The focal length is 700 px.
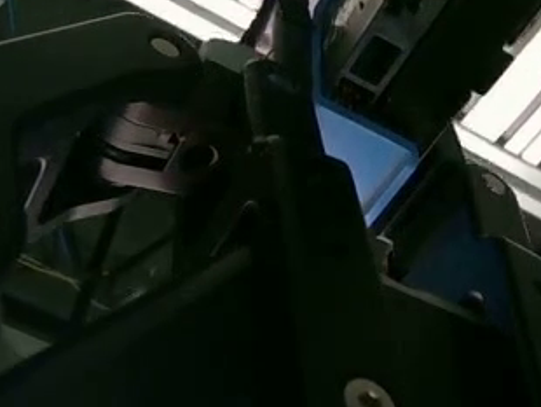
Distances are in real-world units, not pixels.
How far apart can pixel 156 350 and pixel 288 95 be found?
5.1cm

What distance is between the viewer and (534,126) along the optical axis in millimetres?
486

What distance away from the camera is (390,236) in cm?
14.0

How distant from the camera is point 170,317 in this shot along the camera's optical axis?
0.07 metres

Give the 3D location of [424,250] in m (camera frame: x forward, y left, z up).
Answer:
(0.126, -0.028, -0.008)

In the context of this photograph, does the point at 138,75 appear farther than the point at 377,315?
Yes

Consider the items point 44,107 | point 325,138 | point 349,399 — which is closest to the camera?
point 349,399

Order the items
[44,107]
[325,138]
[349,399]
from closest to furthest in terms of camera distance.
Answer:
[349,399] → [44,107] → [325,138]

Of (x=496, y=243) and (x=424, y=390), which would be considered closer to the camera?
(x=424, y=390)

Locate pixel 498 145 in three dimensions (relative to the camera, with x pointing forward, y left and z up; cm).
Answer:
(49.9, -16.7, 4.2)

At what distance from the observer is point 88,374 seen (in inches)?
2.62

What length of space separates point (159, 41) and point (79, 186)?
2.6 centimetres

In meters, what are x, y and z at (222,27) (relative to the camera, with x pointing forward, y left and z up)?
(0.451, 0.032, 0.117)

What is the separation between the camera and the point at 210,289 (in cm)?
8.1

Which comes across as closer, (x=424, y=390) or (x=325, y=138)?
(x=424, y=390)

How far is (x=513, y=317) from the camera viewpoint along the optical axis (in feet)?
0.30

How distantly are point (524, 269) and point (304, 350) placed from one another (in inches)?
1.73

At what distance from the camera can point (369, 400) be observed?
68mm

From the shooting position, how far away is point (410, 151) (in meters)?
0.12

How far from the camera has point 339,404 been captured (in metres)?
0.06

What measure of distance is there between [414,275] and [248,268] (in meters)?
0.05

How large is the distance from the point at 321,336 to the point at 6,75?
5.0cm

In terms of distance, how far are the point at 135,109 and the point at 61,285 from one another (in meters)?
1.54
